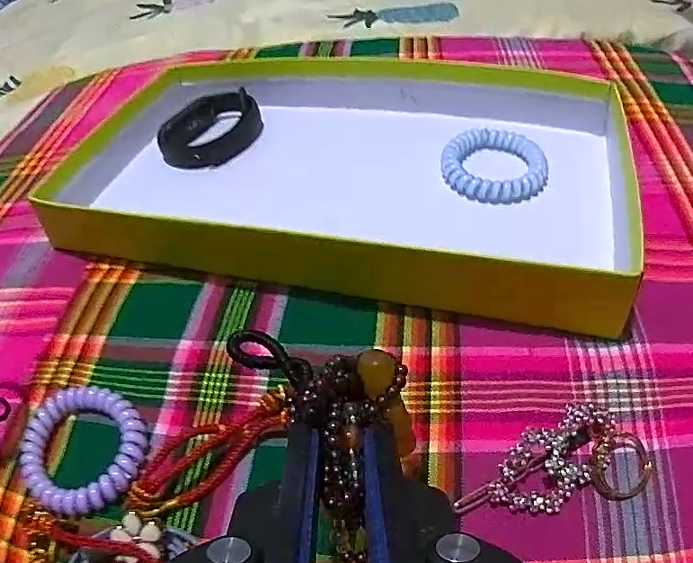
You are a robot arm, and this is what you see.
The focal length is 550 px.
farthest of point (98,451) and point (386,363) ... Point (98,451).
farther of point (477,324) and point (189,454) ... Point (477,324).
point (669,509) distance from lens ... 14.0 cm.
depth of point (458,379) ... 18.4 cm.
measured depth of point (231,468) ... 17.1 cm.
